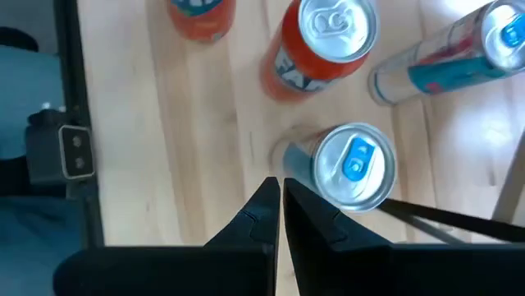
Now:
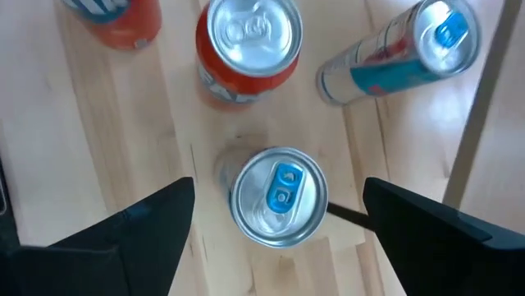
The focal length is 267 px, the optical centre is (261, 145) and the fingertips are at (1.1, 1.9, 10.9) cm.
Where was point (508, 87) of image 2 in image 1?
out of view
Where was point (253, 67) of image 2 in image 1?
[332, 55]
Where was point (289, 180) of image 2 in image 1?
[362, 152]
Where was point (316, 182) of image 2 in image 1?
[385, 156]
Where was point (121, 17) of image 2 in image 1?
[212, 10]
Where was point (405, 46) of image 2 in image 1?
[471, 44]
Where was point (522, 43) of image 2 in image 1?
out of view
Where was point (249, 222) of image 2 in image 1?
[328, 189]
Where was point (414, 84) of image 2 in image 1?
[474, 81]
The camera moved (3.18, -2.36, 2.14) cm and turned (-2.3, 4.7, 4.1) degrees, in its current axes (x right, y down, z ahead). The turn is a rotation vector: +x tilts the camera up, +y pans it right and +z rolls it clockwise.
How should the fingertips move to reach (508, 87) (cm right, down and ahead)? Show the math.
In image 1: out of view, so can't triangulate
Depth by eye ≈ 15.8 cm
Right of the camera ≈ 14.9 cm
Down from the camera ≈ -3.5 cm
From the fingertips = (right, down, depth) − fingertips = (14.9, -3.5, 15.8) − (1.1, 1.9, 10.9) = (13.8, -5.4, 4.9) cm
Is that point where the fingertips would close? no
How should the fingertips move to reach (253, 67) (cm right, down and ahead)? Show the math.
In image 1: (332, 55)
Lens distortion: small
Without the rotation = (332, 55) rotated by (2.3, -4.7, -4.1) degrees = (303, 40)
Parallax in x = 303 − 253 = 50 px
Pixels from centre = 303 − 261 = 42 px
Depth = (focal length × move right − pixels from centre × move ahead) ÷ parallax = (267 × 3.18 − 42 × 2.14) ÷ 50 = (849.06 − 89.88) ÷ 50 = 759.18 ÷ 50 = 15.2 cm
Right of the camera = (x − centre x) × depth ÷ focal length = (253 − 261) × 15.2 ÷ 267 = -0.5 cm
Down from the camera = (y − centre y) × depth ÷ focal length = (67 − 145) × 15.2 ÷ 267 = -4.4 cm
From the fingertips = (right, down, depth) − fingertips = (-0.5, -4.4, 15.2) − (1.1, 1.9, 10.9) = (-1.6, -6.3, 4.3) cm
Is that point where the fingertips would close? no
